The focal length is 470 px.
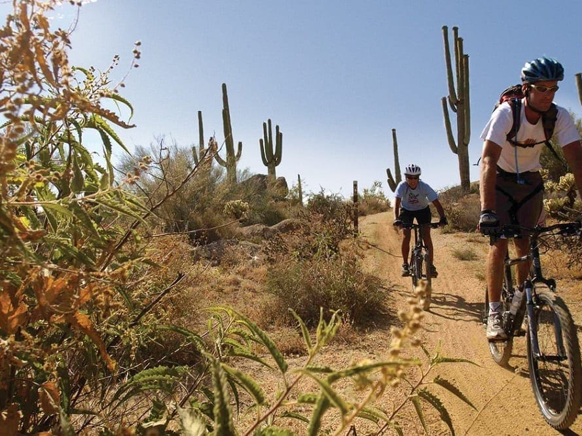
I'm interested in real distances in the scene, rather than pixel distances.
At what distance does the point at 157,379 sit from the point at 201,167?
2.48ft

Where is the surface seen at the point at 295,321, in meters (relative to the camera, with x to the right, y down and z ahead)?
(0.06, 1.29, 5.86)

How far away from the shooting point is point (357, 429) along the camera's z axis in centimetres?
277

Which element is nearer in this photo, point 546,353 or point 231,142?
point 546,353

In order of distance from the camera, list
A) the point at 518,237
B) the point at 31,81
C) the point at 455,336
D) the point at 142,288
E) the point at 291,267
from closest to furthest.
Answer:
1. the point at 31,81
2. the point at 142,288
3. the point at 518,237
4. the point at 455,336
5. the point at 291,267

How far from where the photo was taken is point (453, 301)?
23.6ft

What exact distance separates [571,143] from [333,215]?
38.9 ft

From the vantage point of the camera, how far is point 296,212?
1889cm

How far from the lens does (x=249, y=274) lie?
9111 mm

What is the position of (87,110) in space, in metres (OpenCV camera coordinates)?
(-0.38, -0.20, 0.90)

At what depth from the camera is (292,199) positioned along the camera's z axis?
24.8 meters

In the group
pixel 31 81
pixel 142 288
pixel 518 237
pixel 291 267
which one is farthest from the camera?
pixel 291 267

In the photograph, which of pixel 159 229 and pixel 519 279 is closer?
pixel 519 279

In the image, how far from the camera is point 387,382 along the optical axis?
2.56 ft

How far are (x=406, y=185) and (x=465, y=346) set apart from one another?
12.1 ft

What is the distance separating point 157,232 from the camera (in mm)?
7053

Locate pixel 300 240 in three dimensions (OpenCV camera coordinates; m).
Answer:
(0.21, 0.46, 9.78)

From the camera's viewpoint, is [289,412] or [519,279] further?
[519,279]

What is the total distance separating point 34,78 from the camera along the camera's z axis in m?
0.84

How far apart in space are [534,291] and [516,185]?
1037 mm

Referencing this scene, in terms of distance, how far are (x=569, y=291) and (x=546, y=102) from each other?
156 inches

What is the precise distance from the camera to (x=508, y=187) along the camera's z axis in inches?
159

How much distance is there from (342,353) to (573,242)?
5.08 m
